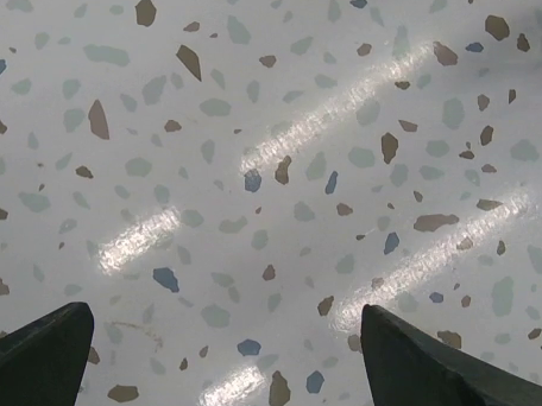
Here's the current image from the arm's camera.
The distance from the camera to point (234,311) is 31.3 centimeters.
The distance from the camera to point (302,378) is 31.3 centimeters.
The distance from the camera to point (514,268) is 32.5 centimeters.
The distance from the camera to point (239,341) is 31.2 centimeters.
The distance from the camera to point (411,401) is 10.2 centimeters.
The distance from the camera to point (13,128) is 31.1 centimeters.
